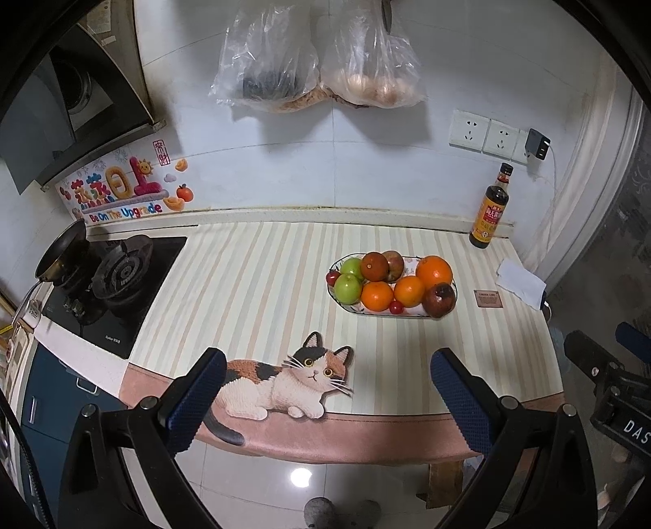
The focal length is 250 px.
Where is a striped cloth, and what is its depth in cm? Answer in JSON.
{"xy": [245, 289], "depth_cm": 53.9}
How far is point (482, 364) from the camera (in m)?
0.402
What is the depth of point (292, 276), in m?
0.560
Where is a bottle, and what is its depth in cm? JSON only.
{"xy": [496, 199], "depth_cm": 48.4}
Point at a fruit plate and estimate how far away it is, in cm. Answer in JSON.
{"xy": [417, 311], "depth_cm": 47.3}
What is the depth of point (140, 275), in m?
0.554
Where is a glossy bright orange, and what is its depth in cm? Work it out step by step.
Position in the image: (410, 289)
Endpoints: (400, 302), (419, 278)
Size in the image = √((419 - 400)² + (302 - 278)²) = 31 px
True size ≈ 5.8 cm
Depth = focal length × true size / size in the image = 250 × 5.8 / 31 = 46.8 cm
